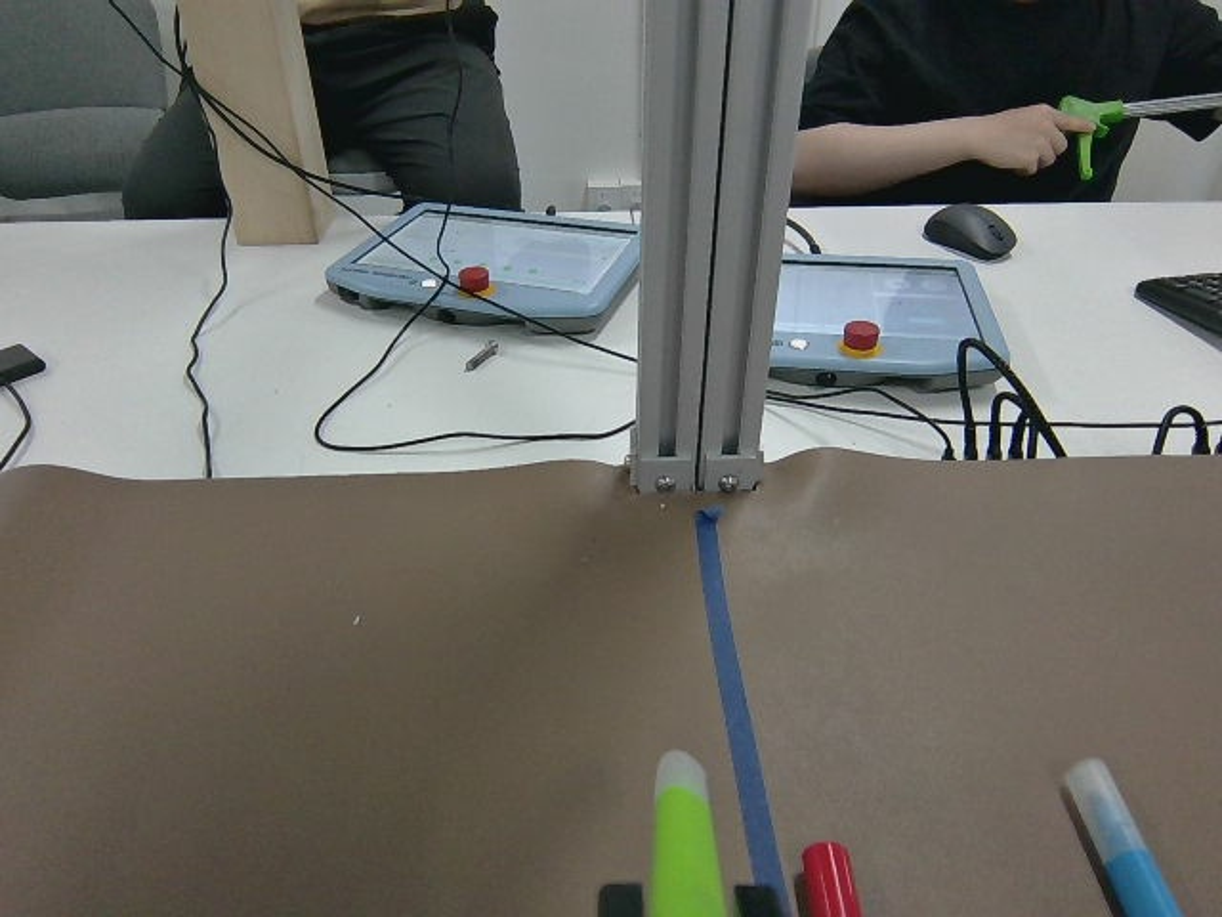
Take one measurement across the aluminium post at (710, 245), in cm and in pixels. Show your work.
Actual size ~ 6.1 cm
Endpoints: (643, 243), (782, 248)
Size in the image = sqrt((782 - 643)**2 + (248 - 243)**2) = 139 px
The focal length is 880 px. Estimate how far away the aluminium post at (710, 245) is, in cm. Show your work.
Depth = focal length * actual size / size in the image = 880 * 6.1 / 139 = 38.6 cm
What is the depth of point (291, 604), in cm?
39.9
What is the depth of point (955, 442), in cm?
68.2
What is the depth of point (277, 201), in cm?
100.2
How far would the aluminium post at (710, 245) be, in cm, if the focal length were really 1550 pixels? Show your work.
Depth = focal length * actual size / size in the image = 1550 * 6.1 / 139 = 68.0 cm
